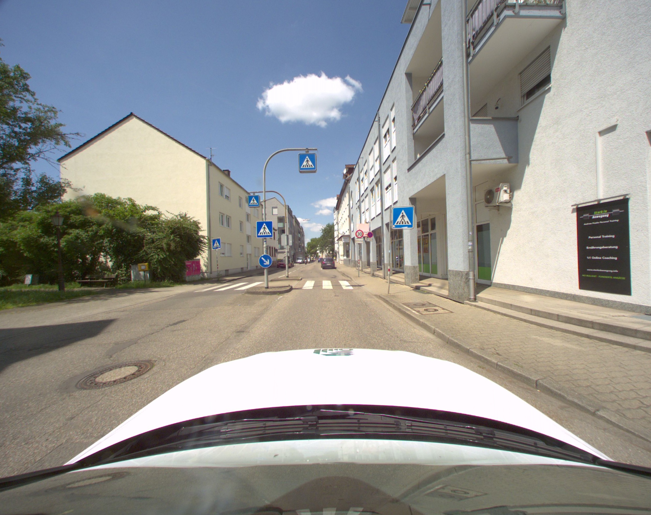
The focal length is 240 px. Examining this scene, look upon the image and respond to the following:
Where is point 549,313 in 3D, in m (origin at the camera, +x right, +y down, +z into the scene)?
(4.32, 1.12, 4.80)

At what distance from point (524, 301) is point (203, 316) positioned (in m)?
8.07

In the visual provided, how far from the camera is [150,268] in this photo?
630 inches

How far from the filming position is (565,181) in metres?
5.70

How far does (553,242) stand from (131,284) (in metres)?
19.7

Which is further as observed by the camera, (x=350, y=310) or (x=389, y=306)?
(x=389, y=306)

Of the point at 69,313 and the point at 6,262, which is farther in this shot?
the point at 6,262

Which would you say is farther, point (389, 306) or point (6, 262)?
point (6, 262)

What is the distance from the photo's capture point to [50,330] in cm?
593

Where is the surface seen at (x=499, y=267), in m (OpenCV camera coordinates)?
(5.48, 0.36, 7.90)

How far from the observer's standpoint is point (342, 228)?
43.1 m

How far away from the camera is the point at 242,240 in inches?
1113

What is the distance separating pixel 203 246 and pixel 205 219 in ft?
9.08

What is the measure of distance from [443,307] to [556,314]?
224 cm

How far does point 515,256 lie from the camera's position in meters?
7.22

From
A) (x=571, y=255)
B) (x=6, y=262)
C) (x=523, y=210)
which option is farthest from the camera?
(x=6, y=262)

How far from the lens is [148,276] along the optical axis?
15.8 m

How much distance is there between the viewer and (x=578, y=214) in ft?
17.6

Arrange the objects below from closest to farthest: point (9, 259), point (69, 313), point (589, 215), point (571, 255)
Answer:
point (589, 215)
point (571, 255)
point (69, 313)
point (9, 259)

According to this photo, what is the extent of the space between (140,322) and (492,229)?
423 inches

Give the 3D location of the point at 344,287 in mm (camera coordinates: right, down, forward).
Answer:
(760, 1615, 12772)

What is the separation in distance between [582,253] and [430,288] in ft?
14.1

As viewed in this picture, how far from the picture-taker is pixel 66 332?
570cm
